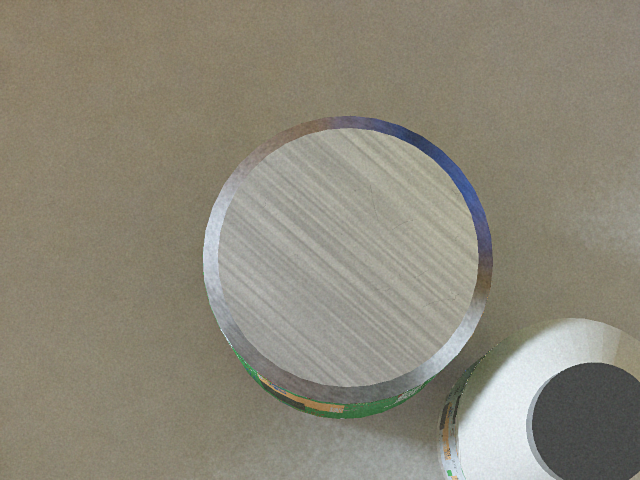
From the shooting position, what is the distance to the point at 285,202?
18.52 inches

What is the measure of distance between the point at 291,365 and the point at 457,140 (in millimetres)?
144

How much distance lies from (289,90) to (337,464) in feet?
0.388

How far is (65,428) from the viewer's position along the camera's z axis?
22.53 inches

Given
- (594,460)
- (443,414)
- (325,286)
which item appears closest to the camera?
(594,460)

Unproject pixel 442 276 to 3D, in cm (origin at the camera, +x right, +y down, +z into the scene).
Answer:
(3.1, 0.9, 46.8)

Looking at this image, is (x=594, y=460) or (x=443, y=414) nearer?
(x=594, y=460)

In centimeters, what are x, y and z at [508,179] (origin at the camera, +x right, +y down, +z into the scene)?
(5.9, -1.9, 58.3)

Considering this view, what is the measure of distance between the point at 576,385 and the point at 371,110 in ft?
0.553

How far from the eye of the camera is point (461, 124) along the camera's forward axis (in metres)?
0.585

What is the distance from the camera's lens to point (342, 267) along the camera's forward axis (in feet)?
1.536

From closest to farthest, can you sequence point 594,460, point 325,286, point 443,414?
point 594,460 → point 325,286 → point 443,414

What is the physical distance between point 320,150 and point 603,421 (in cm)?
9.9

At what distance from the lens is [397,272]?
1.536ft

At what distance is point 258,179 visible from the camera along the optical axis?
47.1cm

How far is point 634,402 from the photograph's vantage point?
441 mm

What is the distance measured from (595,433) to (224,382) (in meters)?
0.164

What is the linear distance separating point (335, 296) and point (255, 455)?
0.390 feet

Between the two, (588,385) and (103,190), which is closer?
(588,385)

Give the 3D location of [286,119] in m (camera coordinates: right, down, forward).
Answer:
(-0.011, -0.038, 0.585)

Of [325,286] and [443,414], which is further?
[443,414]

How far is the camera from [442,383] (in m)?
0.574

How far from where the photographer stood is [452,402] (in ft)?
1.709
